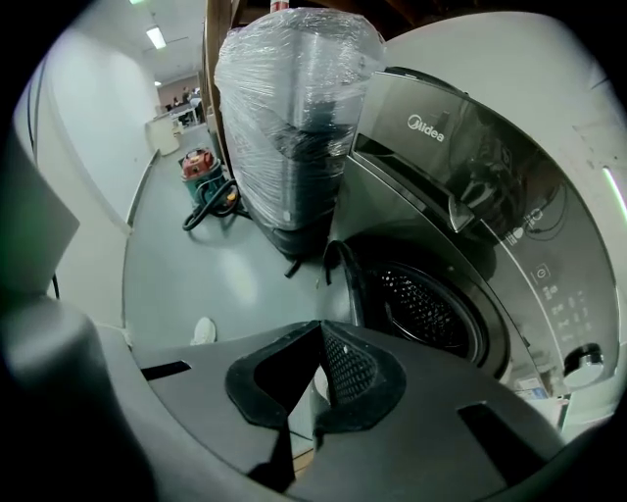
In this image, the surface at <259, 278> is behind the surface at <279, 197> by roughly 0.218 meters.
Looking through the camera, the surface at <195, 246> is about 0.834 meters away.
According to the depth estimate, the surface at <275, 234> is 0.757 meters from the camera.
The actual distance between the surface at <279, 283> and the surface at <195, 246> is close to 0.657 meters.
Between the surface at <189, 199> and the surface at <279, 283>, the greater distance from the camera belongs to the surface at <189, 199>.
